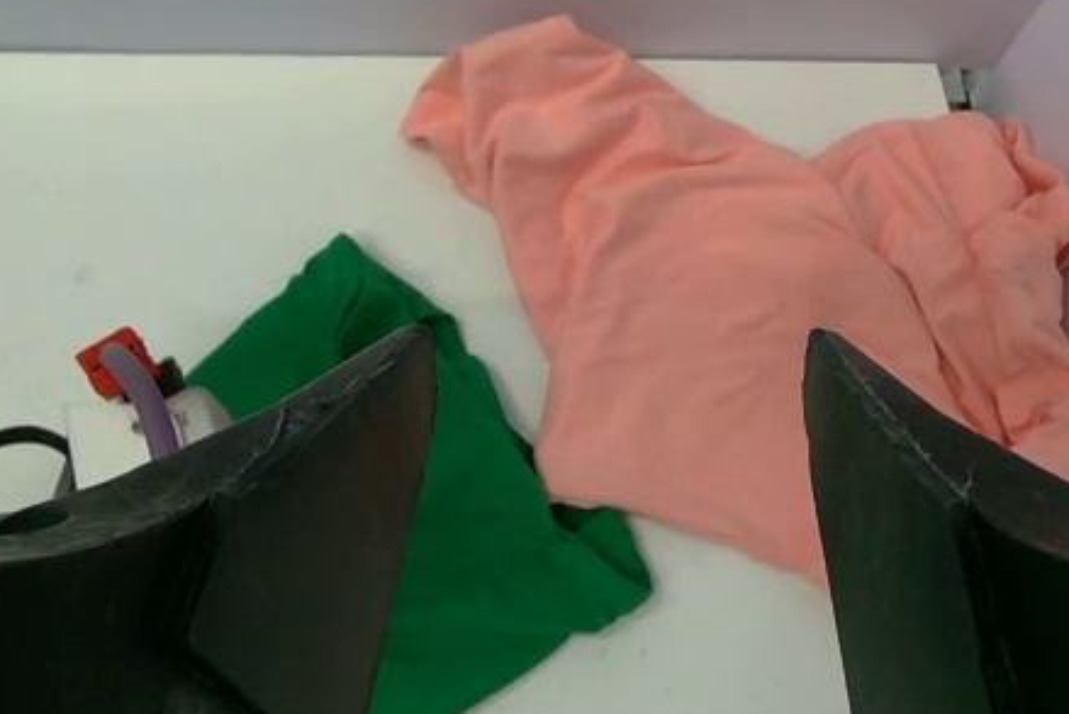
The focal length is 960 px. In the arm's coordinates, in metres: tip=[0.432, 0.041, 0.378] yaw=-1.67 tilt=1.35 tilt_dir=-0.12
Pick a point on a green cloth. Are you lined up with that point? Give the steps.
Green cloth: at (510, 573)
Where the gripper would land if lowered straight down: (556, 601)
Offset right in the image ≈ -0.023 m
Offset up in the image ≈ 0.012 m
Image right, in the arm's axes = (cos(yaw), sin(yaw)) = (cos(-1.67), sin(-1.67)) = (-0.099, -0.995)
Image up, in the arm's axes = (-sin(yaw), cos(yaw)) = (0.995, -0.099)
Move = offset right × image right + offset up × image up = -0.023 × (-0.099, -0.995) + 0.012 × (0.995, -0.099) = (0.014, 0.022) m
New position = tip + move = (0.432, 0.041) + (0.014, 0.022) = (0.446, 0.063) m
Distance to move = √(0.014² + 0.022²) = 0.026 m
Lined up (within 0.02 m)? 0.026 ≥ 0.02, so no
